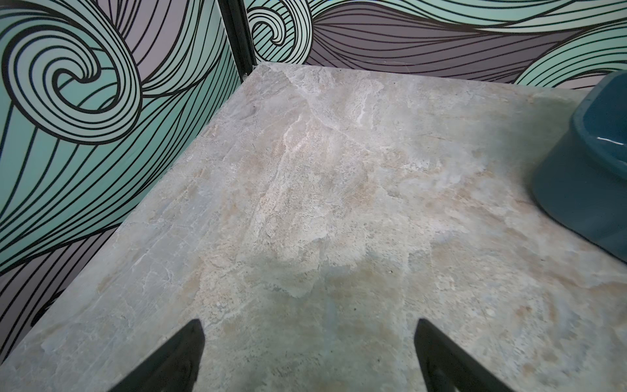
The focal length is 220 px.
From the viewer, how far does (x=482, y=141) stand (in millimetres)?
248

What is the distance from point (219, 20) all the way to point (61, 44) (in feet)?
0.75

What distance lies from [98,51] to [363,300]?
32.9cm

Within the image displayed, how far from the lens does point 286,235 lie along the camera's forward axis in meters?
0.20

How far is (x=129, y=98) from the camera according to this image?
0.825 feet

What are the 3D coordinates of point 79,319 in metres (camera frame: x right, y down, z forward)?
(-0.174, 0.085, 0.166)

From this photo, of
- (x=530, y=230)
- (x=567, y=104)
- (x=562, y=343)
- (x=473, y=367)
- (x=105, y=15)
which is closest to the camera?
(x=473, y=367)

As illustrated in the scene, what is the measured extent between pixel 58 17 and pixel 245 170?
0.631 feet

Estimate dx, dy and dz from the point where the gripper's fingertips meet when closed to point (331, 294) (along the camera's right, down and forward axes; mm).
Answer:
(17, 17, 70)

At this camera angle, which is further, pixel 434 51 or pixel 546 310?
pixel 434 51

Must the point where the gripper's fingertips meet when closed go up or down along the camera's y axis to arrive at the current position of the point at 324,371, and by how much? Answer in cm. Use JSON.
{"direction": "down", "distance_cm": 5.2}

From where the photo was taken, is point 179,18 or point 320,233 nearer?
point 320,233

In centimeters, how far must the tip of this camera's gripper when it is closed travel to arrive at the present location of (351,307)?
7.5

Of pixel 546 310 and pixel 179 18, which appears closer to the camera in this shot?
pixel 546 310

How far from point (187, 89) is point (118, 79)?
0.307 ft

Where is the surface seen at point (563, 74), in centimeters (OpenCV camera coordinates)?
(35.7, -16.4, 30.8)

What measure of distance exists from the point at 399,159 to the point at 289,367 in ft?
0.67

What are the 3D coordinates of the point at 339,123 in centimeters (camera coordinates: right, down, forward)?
(3.8, -9.0, 28.1)

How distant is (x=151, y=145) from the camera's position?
28.5 centimetres

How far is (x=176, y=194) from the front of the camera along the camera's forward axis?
0.23 meters

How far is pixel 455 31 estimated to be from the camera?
0.31m

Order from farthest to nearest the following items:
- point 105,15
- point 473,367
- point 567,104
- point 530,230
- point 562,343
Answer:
point 567,104 > point 105,15 > point 530,230 > point 562,343 > point 473,367

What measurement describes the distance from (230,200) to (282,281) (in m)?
0.10

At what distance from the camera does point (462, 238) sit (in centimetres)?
18.5

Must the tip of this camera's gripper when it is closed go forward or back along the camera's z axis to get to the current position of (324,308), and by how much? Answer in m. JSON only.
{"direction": "forward", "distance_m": 0.065}

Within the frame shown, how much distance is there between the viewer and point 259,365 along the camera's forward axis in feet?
0.47

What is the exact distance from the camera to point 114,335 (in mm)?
158
